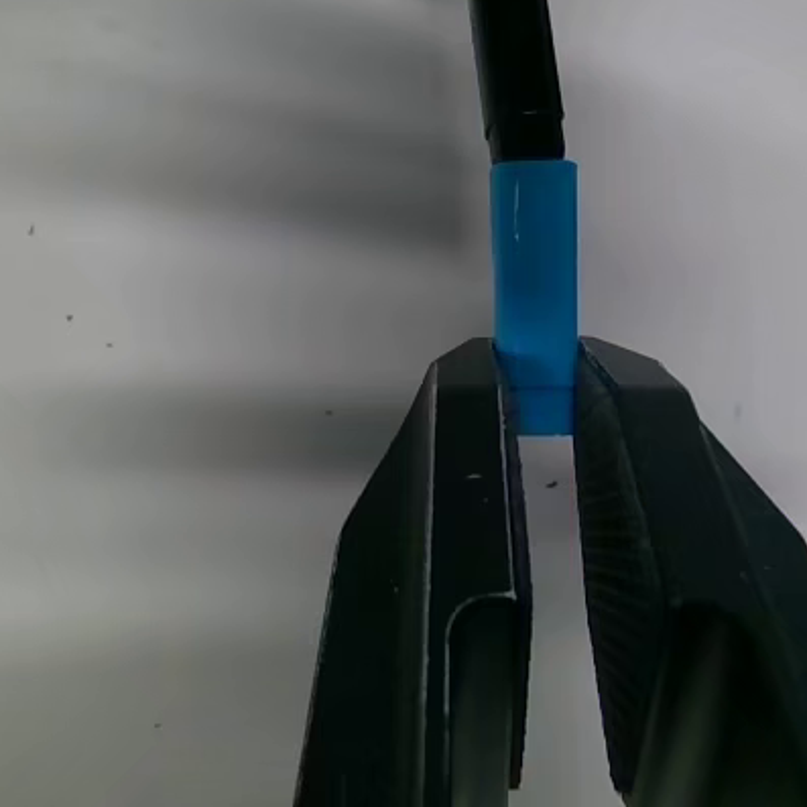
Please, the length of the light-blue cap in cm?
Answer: 3 cm
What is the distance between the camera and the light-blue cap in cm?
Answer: 9 cm
